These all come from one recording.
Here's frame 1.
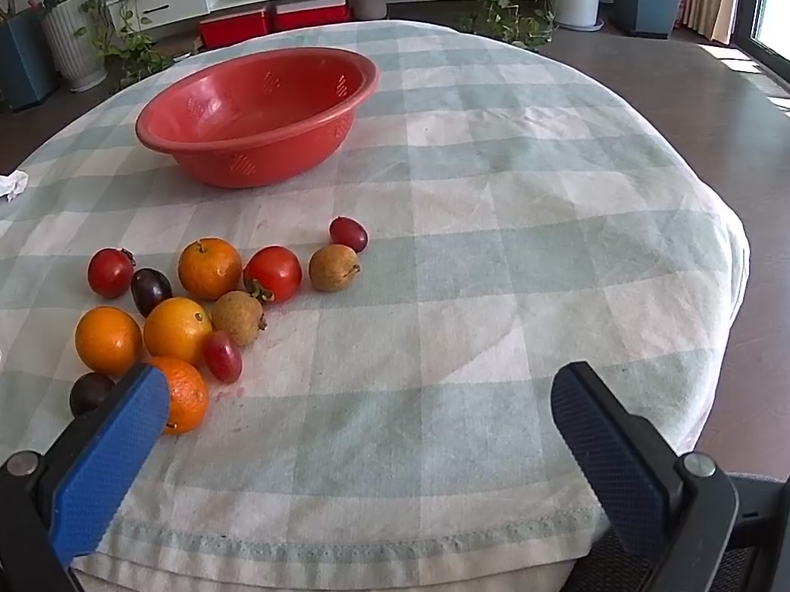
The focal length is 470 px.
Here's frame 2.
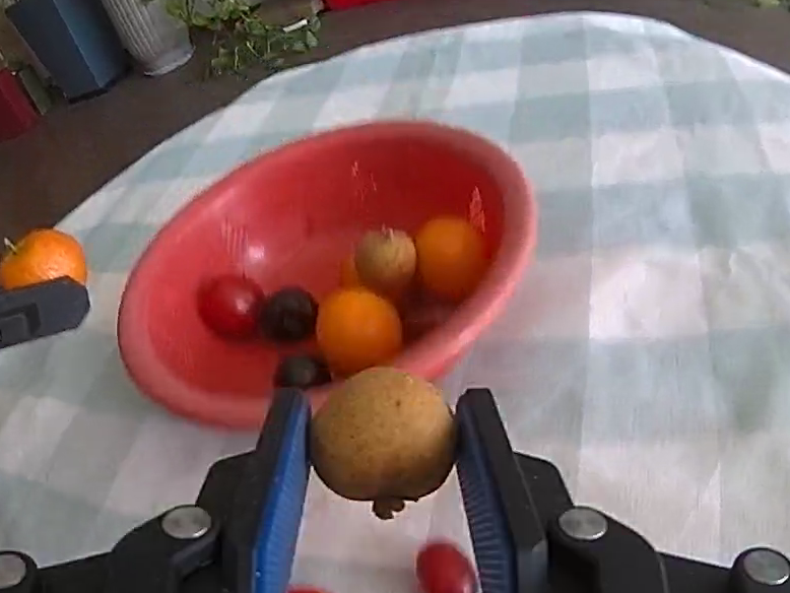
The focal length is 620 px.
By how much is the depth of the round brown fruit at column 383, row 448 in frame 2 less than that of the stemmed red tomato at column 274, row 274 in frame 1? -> 13.2 centimeters
